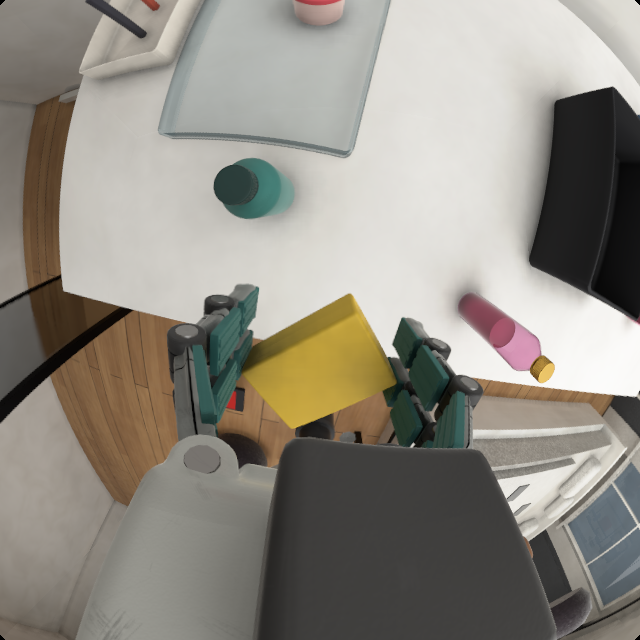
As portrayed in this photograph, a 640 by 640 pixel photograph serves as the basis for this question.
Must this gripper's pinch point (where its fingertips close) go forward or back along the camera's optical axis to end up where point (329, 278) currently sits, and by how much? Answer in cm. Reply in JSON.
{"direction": "forward", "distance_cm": 19.6}

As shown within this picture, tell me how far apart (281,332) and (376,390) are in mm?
63

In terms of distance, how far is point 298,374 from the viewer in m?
0.138

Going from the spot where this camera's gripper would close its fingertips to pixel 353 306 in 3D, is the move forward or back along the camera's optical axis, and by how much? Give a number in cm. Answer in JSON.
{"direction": "back", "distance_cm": 1.8}

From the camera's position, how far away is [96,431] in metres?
2.038

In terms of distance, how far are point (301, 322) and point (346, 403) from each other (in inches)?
2.05

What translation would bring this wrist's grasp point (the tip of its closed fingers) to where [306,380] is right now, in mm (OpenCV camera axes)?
(-9, 15, -10)

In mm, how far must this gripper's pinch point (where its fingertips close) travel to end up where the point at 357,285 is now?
214

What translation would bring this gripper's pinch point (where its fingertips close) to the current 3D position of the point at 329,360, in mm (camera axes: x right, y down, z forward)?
(3, 4, -15)

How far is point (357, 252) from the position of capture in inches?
13.01

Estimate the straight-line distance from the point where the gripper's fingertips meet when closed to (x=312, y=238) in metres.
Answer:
0.211

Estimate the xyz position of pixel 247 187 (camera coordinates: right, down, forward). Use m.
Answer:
(-0.047, -0.085, 0.156)

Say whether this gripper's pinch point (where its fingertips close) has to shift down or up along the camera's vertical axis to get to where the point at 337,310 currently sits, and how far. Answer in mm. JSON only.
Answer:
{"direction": "up", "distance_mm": 21}

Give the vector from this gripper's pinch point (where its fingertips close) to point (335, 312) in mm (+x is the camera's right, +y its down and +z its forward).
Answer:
(6, -20, -13)

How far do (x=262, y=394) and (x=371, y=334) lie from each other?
6.8 cm

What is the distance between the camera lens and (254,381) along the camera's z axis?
14.0 cm

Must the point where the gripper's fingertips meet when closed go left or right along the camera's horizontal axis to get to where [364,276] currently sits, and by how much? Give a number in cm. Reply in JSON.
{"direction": "right", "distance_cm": 5.5}

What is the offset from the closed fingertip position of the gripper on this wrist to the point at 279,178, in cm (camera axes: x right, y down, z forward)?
(-3.4, -12.8, 4.3)

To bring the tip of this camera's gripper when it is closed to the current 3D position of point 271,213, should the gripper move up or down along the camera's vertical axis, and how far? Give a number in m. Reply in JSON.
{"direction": "up", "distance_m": 0.113}

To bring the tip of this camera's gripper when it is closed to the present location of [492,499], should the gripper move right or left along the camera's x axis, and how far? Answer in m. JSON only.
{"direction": "right", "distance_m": 0.020}
